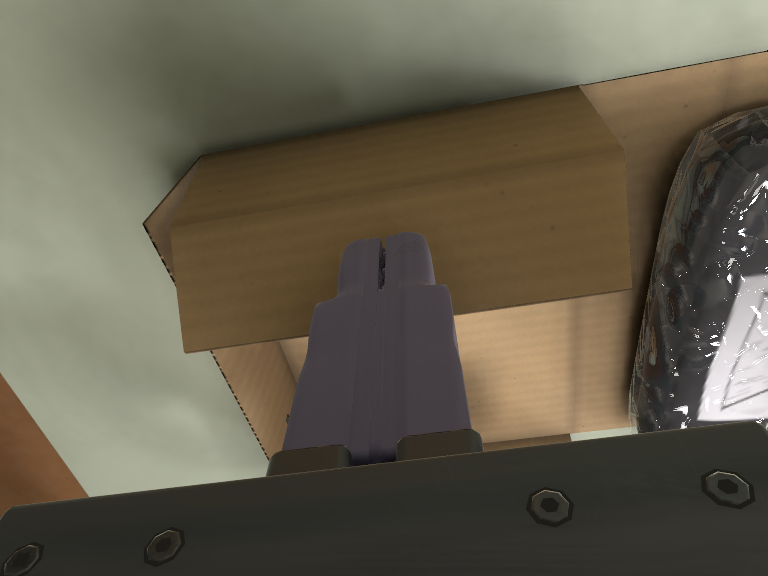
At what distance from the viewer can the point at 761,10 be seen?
202 millimetres

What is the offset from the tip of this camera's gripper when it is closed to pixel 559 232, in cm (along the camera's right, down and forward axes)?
(5.0, -1.4, 1.3)

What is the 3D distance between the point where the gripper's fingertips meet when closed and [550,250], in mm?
49

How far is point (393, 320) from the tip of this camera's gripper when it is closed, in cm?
4.3

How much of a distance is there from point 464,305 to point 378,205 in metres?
0.048

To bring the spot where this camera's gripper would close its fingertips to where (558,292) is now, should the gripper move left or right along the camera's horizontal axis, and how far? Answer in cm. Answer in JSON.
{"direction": "right", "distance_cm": 4.7}

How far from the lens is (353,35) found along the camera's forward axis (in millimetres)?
208

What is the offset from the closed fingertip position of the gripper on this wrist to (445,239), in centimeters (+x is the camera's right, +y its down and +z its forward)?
(1.7, -1.3, 1.9)

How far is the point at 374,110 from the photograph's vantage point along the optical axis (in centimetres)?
22.5

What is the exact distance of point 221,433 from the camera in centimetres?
35.4

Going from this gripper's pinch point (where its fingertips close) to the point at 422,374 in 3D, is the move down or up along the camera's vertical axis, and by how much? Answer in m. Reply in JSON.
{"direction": "down", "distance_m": 0.017}

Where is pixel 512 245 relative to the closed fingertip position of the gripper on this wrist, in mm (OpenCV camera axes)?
(36, -11, 13)

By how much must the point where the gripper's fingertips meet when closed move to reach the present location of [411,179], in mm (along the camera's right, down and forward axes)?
(7, -35, 35)

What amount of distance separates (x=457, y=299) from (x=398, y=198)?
0.143ft

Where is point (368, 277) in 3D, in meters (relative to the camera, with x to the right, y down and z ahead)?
(-0.004, -0.002, 0.128)

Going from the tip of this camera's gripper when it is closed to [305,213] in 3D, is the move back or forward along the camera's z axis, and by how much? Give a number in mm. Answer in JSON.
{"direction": "forward", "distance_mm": 34}

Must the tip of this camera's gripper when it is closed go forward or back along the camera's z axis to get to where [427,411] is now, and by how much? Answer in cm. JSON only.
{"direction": "back", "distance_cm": 6.7}

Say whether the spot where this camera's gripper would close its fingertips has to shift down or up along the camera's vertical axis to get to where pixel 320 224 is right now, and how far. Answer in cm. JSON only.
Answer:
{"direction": "up", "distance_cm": 1.9}

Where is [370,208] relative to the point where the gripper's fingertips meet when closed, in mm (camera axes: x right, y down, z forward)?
(-7, -24, 30)

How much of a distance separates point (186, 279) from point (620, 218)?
0.138 meters
